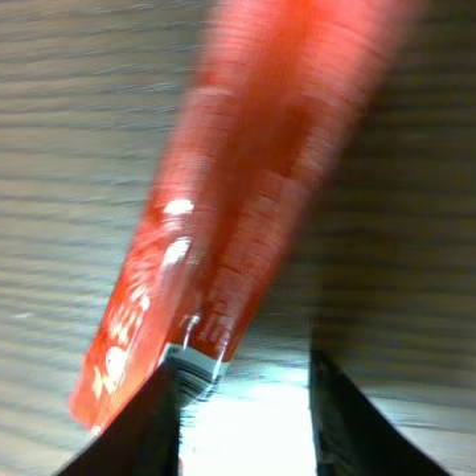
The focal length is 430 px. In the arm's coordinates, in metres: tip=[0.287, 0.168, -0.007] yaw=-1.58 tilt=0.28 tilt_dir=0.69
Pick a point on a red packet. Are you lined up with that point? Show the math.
Red packet: pixel (238, 198)
Where the gripper would land: (237, 380)
Offset right in the picture ≈ 0.001 m
Offset up in the picture ≈ 0.043 m
Picture right, in the arm's axes = (cos(yaw), sin(yaw)) = (cos(-1.58), sin(-1.58)) = (-0.009, -1.000)
Picture up, in the arm's axes = (-sin(yaw), cos(yaw)) = (1.000, -0.009)
Move = offset right × picture right + offset up × picture up = 0.001 × (-0.009, -1.000) + 0.043 × (1.000, -0.009) = (0.043, -0.001) m
Goal = tip + move = (0.287, 0.168) + (0.043, -0.001) = (0.330, 0.167) m
Distance to move = √(0.043² + (-0.001)²) = 0.043 m
Lined up (within 0.02 m)? 0.043 ≥ 0.02, so no
